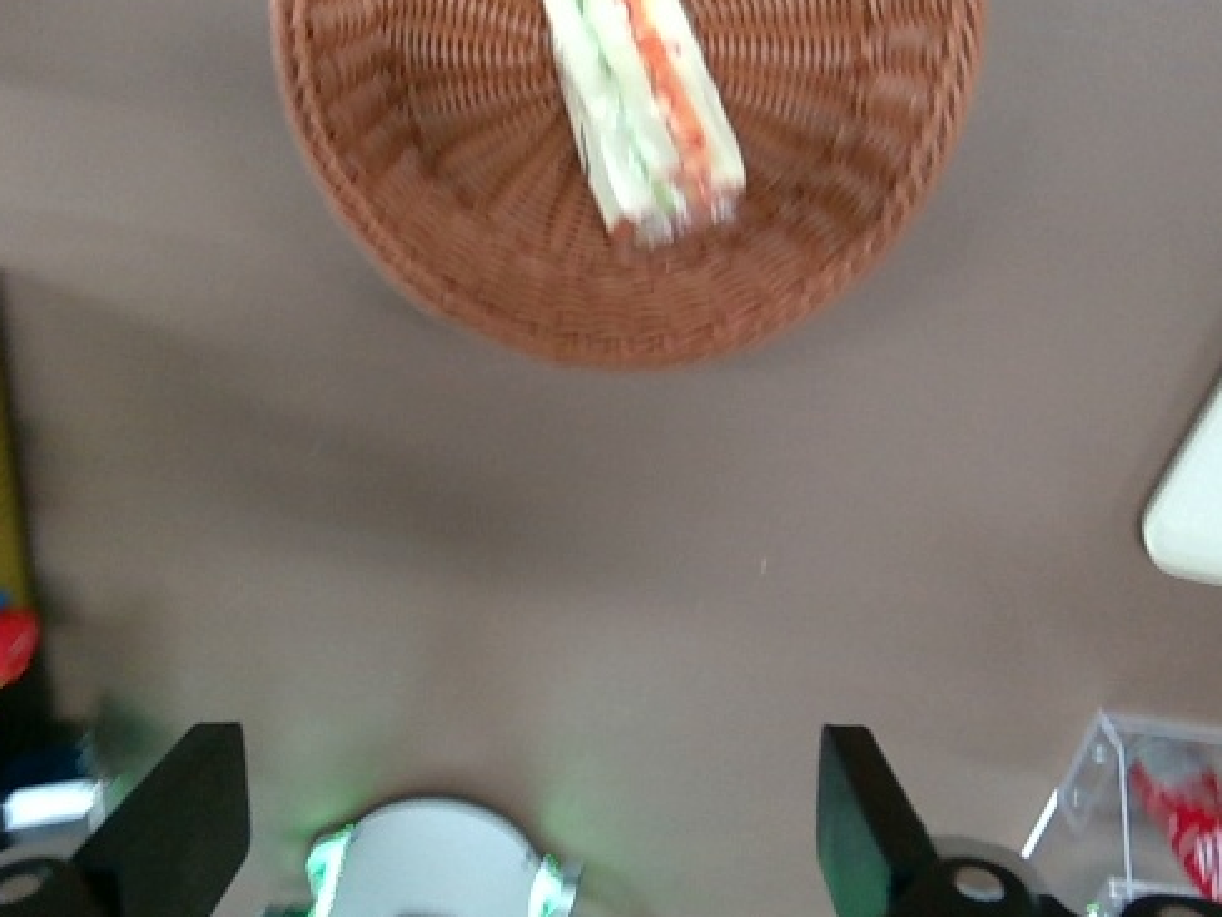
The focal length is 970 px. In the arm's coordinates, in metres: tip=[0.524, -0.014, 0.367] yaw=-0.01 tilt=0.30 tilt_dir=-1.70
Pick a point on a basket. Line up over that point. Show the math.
Basket: pixel (406, 191)
Where the gripper would land: (606, 211)
Offset right in the picture ≈ -0.094 m
Offset up in the picture ≈ 0.014 m
Picture right, in the arm's axes = (cos(yaw), sin(yaw)) = (cos(-0.01), sin(-0.01)) = (1.000, -0.010)
Picture up, in the arm's axes = (-sin(yaw), cos(yaw)) = (0.010, 1.000)
Move = offset right × picture right + offset up × picture up = -0.094 × (1.000, -0.010) + 0.014 × (0.010, 1.000) = (-0.094, 0.015) m
Goal = tip + move = (0.524, -0.014) + (-0.094, 0.015) = (0.430, 0.001) m
Distance to move = √((-0.094)² + 0.015²) = 0.095 m
Lined up already (within 0.02 m)? 0.095 ≥ 0.02, so no
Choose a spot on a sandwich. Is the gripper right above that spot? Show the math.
Sandwich: pixel (637, 61)
Where the gripper would land: (606, 211)
Offset right in the picture ≈ 0.016 m
Offset up in the picture ≈ 0.078 m
Picture right, in the arm's axes = (cos(yaw), sin(yaw)) = (cos(-0.01), sin(-0.01)) = (1.000, -0.010)
Picture up, in the arm's axes = (-sin(yaw), cos(yaw)) = (0.010, 1.000)
Move = offset right × picture right + offset up × picture up = 0.016 × (1.000, -0.010) + 0.078 × (0.010, 1.000) = (0.017, 0.078) m
Goal = tip + move = (0.524, -0.014) + (0.017, 0.078) = (0.541, 0.064) m
Distance to move = √(0.017² + 0.078²) = 0.080 m
Lined up (within 0.02 m)? 0.080 ≥ 0.02, so no
